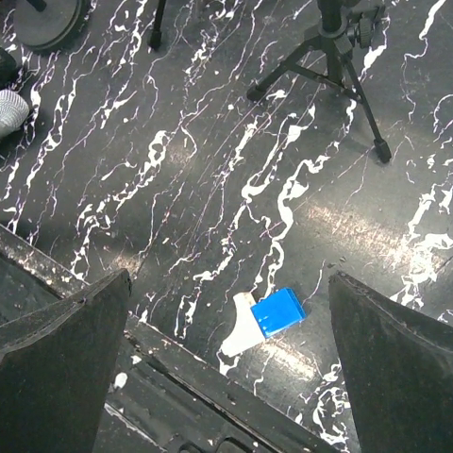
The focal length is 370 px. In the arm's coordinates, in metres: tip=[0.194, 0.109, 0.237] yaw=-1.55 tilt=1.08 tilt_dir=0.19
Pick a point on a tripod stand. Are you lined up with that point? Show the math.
Tripod stand: pixel (343, 27)
Where the gripper would land if it went straight down: (302, 291)
Error right in the image ≈ 0.052 m
Error up in the image ≈ 0.196 m
Image right, in the arm's axes = (cos(yaw), sin(yaw)) = (cos(-1.55), sin(-1.55)) = (0.021, -1.000)
Image up, in the arm's axes = (-sin(yaw), cos(yaw)) = (1.000, 0.021)
Move = error right × image right + error up × image up = 0.052 × (0.021, -1.000) + 0.196 × (1.000, 0.021) = (0.197, -0.048) m
Target = tip + move = (0.194, 0.109) + (0.197, -0.048) = (0.391, 0.061) m
Length of the move = √(0.197² + (-0.048)²) = 0.203 m
Lined up (within 0.02 m)? 0.203 ≥ 0.02, so no
